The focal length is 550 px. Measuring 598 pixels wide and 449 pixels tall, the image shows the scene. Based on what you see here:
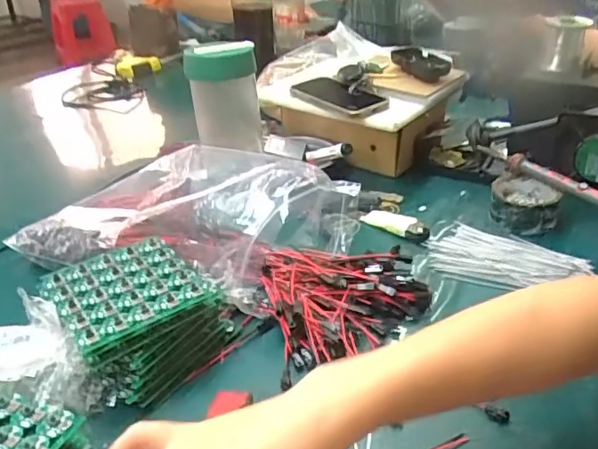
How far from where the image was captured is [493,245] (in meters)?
0.62

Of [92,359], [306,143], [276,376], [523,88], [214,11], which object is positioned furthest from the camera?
[214,11]

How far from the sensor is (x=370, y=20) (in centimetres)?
141.1

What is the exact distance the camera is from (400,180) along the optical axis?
78.8 cm

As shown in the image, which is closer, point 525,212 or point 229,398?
point 229,398

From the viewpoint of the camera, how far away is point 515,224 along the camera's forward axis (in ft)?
2.13

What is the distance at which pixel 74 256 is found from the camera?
58.6cm

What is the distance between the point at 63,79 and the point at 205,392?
1.14 metres

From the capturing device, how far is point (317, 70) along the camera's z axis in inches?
38.24

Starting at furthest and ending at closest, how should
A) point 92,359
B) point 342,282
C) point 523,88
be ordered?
point 523,88 > point 342,282 > point 92,359

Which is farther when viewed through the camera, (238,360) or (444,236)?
(444,236)

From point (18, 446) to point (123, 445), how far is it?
98mm

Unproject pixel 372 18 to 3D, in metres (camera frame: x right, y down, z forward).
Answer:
(0.191, -0.534, 1.406)

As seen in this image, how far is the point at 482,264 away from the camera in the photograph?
59.7 cm

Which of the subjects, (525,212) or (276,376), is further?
(525,212)

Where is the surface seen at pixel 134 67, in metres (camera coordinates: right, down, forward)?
(-0.360, -0.347, 1.240)

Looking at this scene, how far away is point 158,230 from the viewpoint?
0.63 m

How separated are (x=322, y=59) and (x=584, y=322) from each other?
768mm

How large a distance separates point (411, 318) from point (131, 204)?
360 millimetres

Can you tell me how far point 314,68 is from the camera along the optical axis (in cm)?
97.4

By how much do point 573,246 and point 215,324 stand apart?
0.46 meters

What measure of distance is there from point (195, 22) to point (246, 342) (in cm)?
105.3

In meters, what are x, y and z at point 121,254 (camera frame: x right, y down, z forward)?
(-0.164, 0.028, 0.524)
